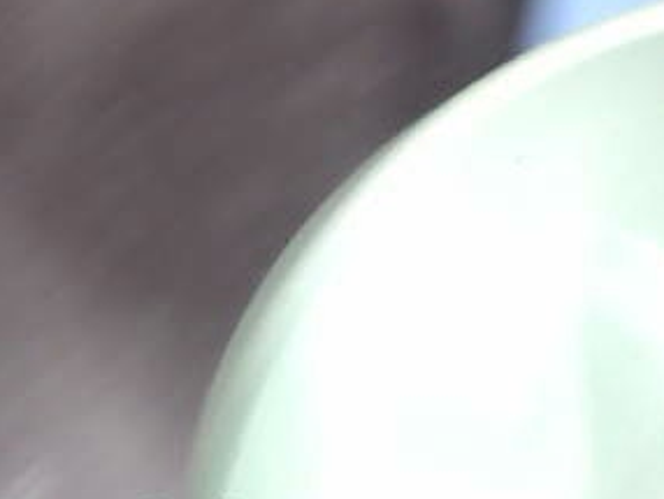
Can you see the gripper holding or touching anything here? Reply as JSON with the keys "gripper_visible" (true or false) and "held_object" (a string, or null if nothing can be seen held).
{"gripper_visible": false, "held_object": null}
Work out which of pixel (x=198, y=84) and pixel (x=574, y=212) is closer to the camera.
pixel (x=574, y=212)
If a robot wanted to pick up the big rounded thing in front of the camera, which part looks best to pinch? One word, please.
Rim
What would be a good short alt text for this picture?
Blurry close-up of a pale, curved rim
